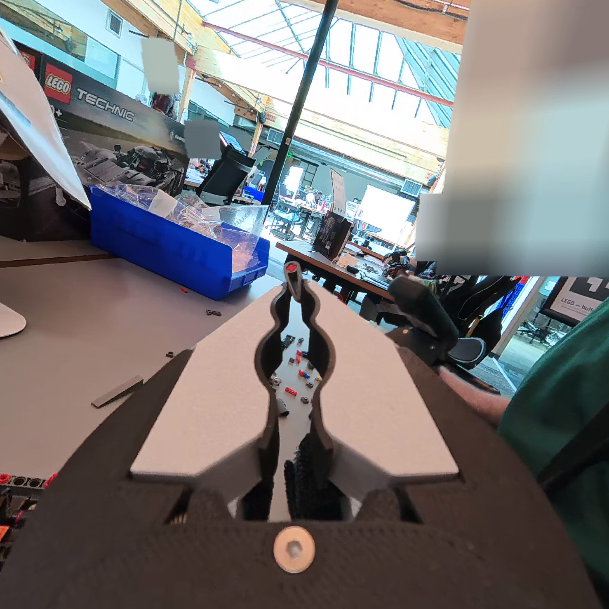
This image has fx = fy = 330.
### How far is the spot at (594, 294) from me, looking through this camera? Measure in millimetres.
954

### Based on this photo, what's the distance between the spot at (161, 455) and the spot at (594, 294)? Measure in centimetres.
122.2

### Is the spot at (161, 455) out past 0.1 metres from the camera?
No.

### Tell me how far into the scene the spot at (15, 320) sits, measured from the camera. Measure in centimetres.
32.7

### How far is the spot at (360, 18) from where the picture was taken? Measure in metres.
3.863

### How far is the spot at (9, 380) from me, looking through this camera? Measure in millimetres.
262

